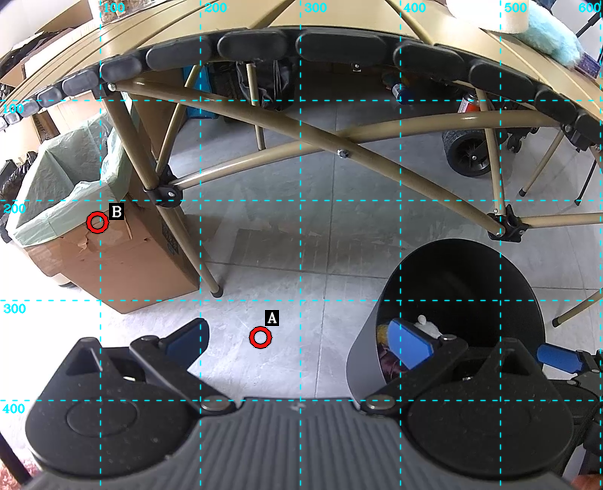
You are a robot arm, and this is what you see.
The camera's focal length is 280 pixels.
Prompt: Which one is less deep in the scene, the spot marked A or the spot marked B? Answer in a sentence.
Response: Pretty sure it's the spot marked B.

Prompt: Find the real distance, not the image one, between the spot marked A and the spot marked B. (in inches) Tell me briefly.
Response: ~13.8 in

